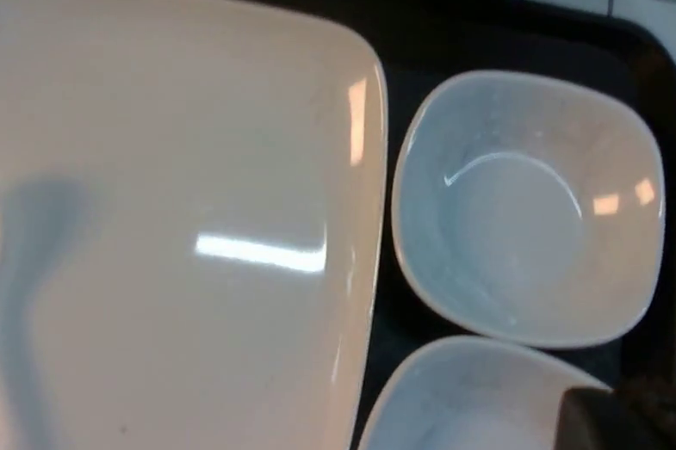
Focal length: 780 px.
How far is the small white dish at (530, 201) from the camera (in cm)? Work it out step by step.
Actual size ≈ 12.9 cm
Edge pixels: (394, 182), (662, 236)
Apparent size = √((662 − 394)² + (236 − 182)²) = 273 px
Depth = focal length × actual size / apparent size = 780 × 12.9 / 273 = 36.9 cm
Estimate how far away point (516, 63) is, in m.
0.411
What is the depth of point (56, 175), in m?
0.369
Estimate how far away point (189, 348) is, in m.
0.362
